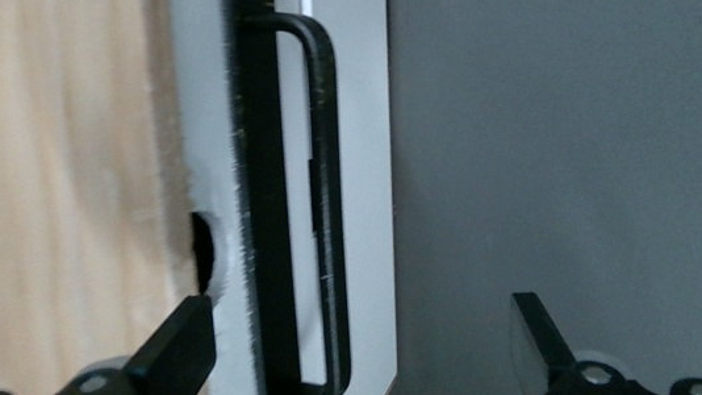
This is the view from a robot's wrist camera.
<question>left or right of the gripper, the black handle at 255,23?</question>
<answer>Left.</answer>
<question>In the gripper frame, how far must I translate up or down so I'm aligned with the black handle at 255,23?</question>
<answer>Up: 10.1cm.</answer>
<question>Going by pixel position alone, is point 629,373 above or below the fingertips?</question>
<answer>Below.</answer>
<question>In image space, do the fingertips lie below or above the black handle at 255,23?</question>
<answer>Below.</answer>
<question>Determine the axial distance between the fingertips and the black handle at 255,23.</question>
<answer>Approximately 3.3cm.</answer>
